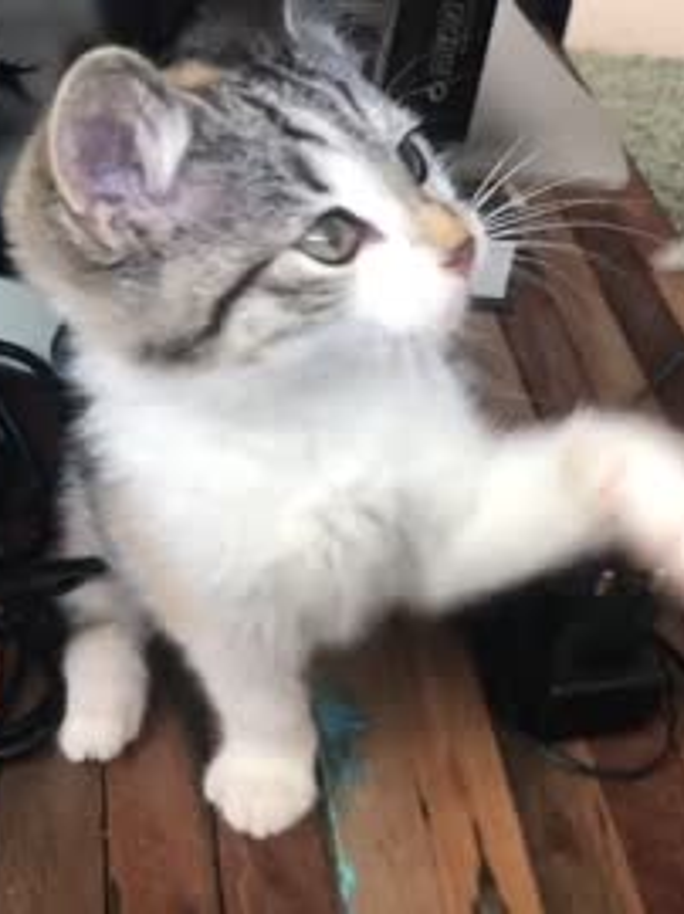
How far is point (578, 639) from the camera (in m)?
0.316
